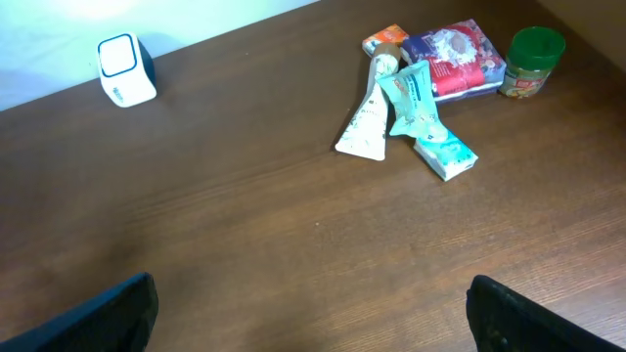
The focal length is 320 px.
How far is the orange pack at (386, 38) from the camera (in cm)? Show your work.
Actual span ~ 8.1 cm
Edge pixels: (364, 50), (403, 30)
Apparent span = sqrt((403 - 364)**2 + (50 - 30)**2) = 44 px
Depth = focal length * actual span / apparent span = 320 * 8.1 / 44 = 58.9 cm
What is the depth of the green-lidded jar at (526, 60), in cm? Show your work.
Actual span ~ 6.4 cm
Edge pixels: (508, 52), (550, 72)
Apparent span = sqrt((550 - 508)**2 + (72 - 52)**2) = 47 px
Depth = focal length * actual span / apparent span = 320 * 6.4 / 47 = 43.6 cm
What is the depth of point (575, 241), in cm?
39.2
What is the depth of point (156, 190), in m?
0.546
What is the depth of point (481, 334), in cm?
8.8
